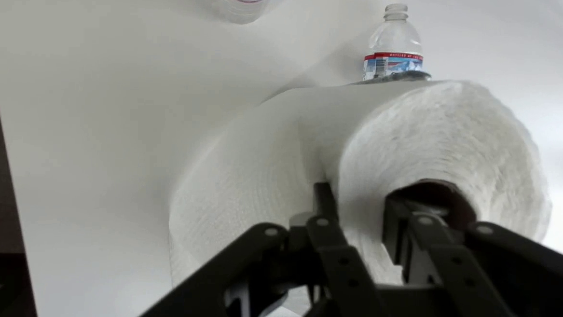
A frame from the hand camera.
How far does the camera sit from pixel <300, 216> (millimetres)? ~124 mm.
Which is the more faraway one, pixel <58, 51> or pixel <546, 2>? Pixel <546, 2>.
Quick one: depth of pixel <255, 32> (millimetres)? ~416 mm.
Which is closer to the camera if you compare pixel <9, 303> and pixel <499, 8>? Pixel <499, 8>.
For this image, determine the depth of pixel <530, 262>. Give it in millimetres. ~97 mm.
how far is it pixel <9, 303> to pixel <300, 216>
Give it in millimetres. ~947 mm.
